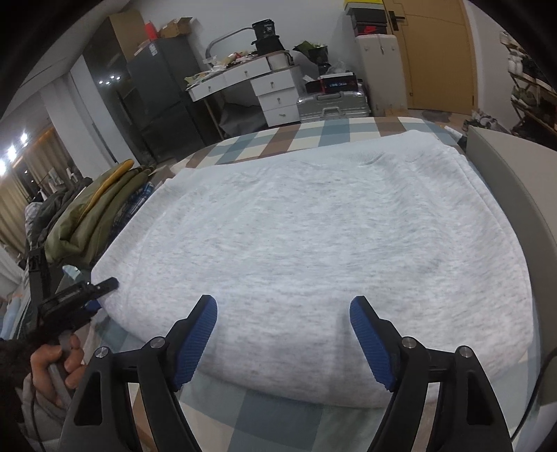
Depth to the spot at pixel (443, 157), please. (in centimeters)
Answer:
20 cm
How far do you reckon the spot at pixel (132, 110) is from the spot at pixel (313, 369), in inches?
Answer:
106 in
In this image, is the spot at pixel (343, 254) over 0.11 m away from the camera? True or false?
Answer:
true
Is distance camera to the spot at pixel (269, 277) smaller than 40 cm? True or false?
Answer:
true
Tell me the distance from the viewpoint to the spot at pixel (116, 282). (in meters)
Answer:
0.22 m
